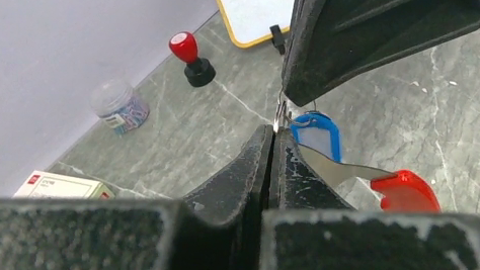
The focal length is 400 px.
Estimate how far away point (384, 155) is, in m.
0.402
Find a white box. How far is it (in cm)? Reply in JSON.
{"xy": [43, 184], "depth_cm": 46.2}
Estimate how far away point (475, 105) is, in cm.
41.2
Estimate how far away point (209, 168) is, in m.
0.458
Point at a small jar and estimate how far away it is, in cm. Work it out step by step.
Location: (116, 103)
Edges: (99, 85), (139, 125)
Size in pixels = √((139 - 99)² + (125 - 85)²) = 57 px
Real size ≈ 7.6 cm
Distance from the camera = focal length · real size / size in pixels = 400 · 7.6 / 57 = 53.3 cm
